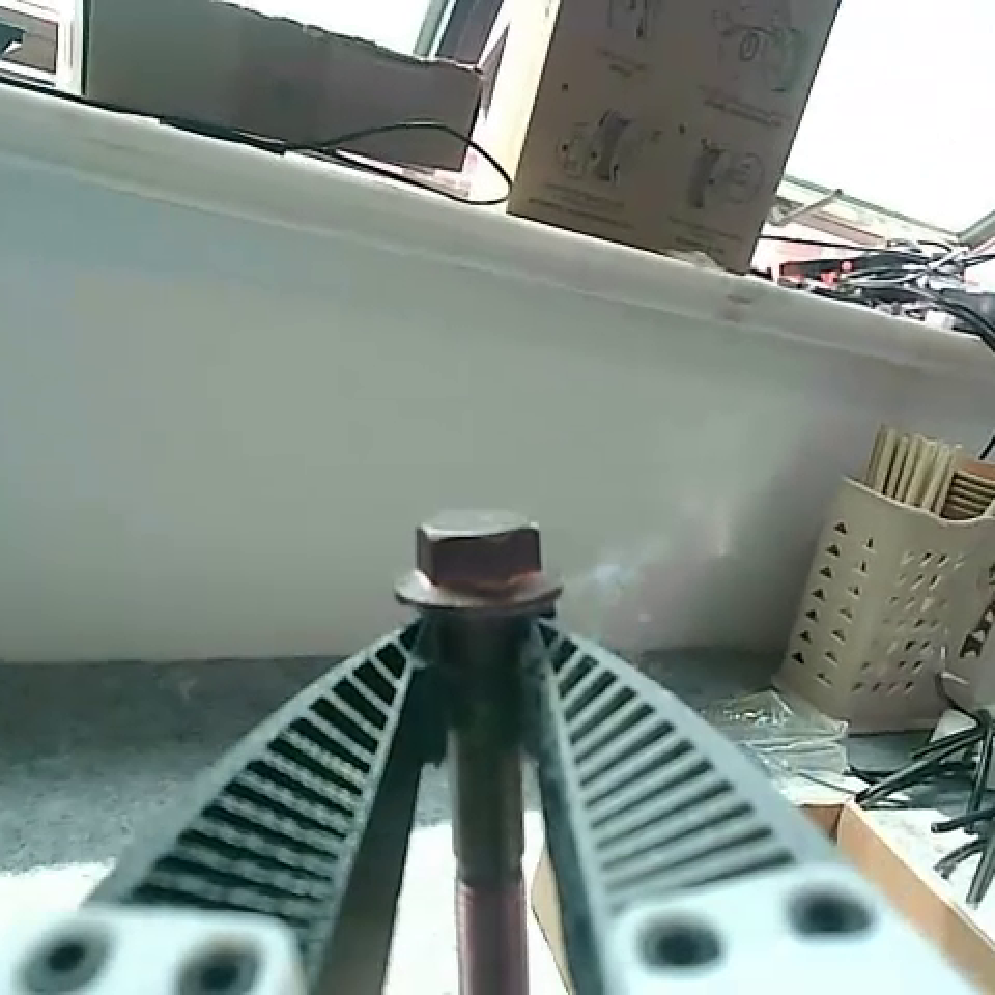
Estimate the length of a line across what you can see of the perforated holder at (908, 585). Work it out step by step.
True size ≈ 15.0 cm
Edges: (875, 731), (941, 519)
Size in the image = sqrt((941 - 875)^2 + (731 - 519)^2) = 222 px
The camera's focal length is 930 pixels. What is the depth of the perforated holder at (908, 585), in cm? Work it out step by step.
Distance from the camera = focal length * true size / size in the image = 930 * 15.0 / 222 = 62.8 cm
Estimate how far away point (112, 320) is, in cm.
43.4
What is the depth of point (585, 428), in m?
0.575
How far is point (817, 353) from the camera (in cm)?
64.1
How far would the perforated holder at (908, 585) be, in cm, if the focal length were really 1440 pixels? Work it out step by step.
Distance from the camera = focal length * true size / size in the image = 1440 * 15.0 / 222 = 97.3 cm
